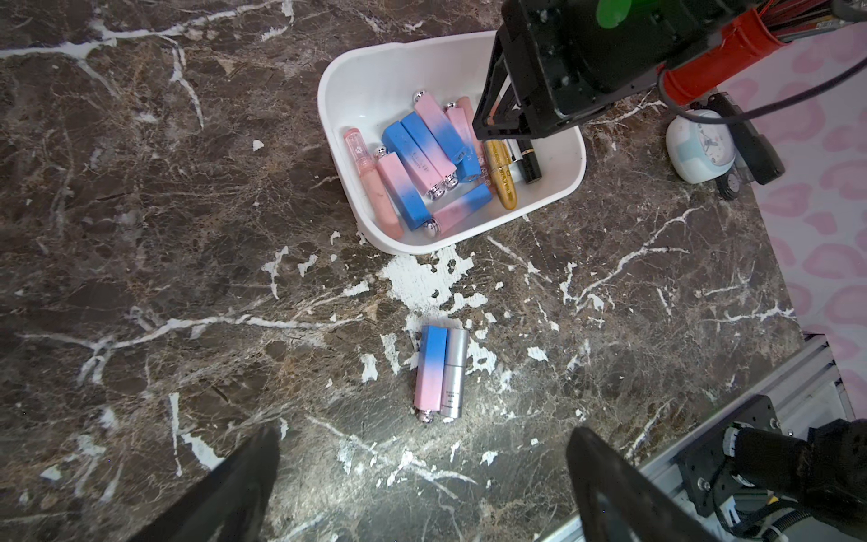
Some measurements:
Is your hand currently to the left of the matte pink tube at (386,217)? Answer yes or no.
no
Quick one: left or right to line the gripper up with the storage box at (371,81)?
left
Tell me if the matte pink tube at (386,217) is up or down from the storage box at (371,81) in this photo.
down
